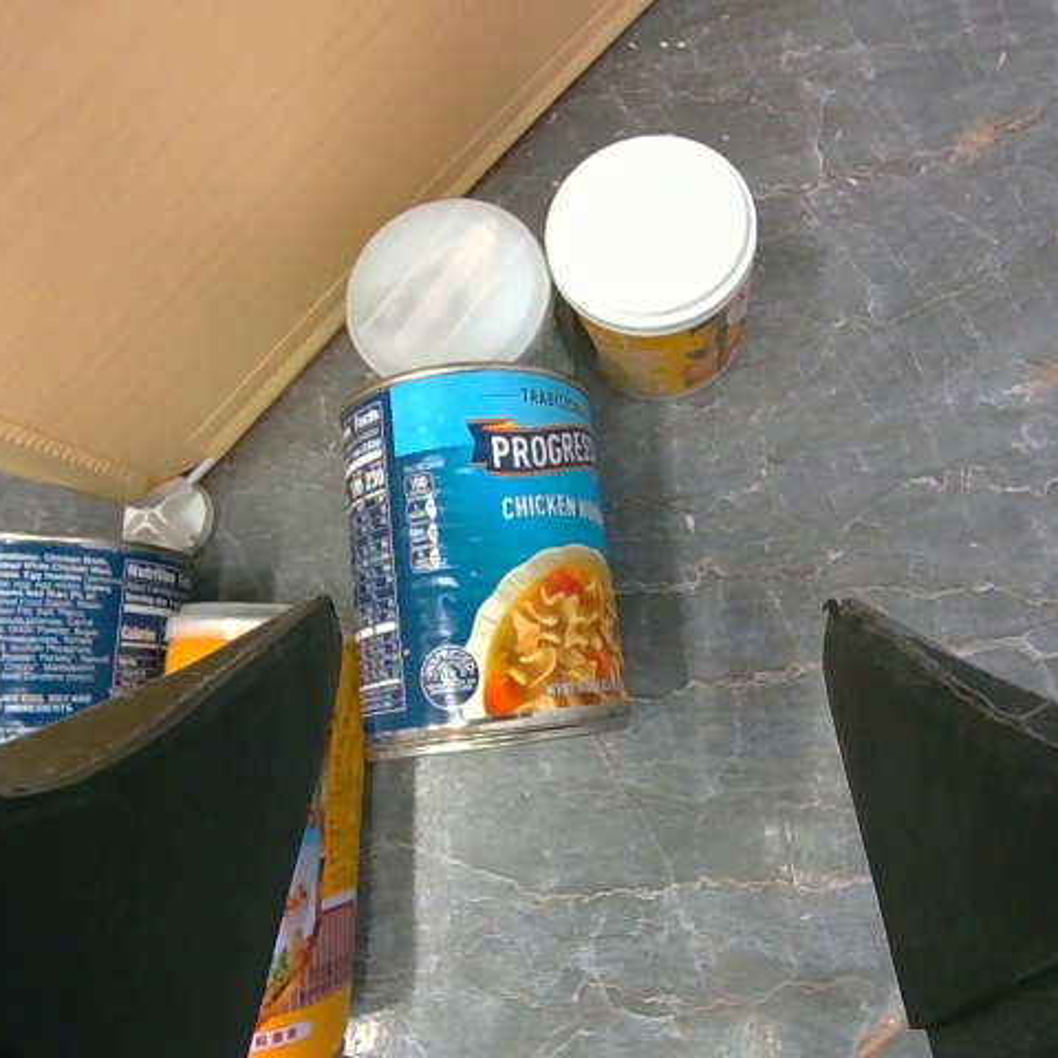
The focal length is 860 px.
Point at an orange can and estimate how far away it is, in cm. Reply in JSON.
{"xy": [307, 997], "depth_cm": 25.9}
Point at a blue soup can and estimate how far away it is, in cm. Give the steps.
Location: (483, 583)
Edges: (454, 367), (499, 744)
Size in pixels = √((499 − 454)² + (744 − 367)²) = 380 px
True size ≈ 10.9 cm
Distance from the camera = focal length × true size ÷ size in pixels = 860 × 10.9 ÷ 380 = 24.7 cm
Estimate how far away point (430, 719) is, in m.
0.23
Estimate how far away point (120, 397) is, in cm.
28.0
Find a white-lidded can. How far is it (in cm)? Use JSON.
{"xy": [649, 230], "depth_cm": 26.6}
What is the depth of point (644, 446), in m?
0.33
